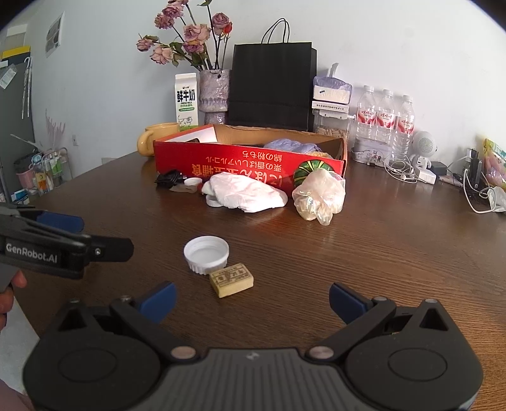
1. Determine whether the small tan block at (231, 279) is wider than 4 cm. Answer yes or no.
No
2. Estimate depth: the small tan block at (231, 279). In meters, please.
About 0.185 m
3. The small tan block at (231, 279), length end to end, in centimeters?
About 3.3 cm
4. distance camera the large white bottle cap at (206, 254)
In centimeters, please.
About 21.1 cm
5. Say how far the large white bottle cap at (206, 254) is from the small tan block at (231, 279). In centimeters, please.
About 4.0 cm
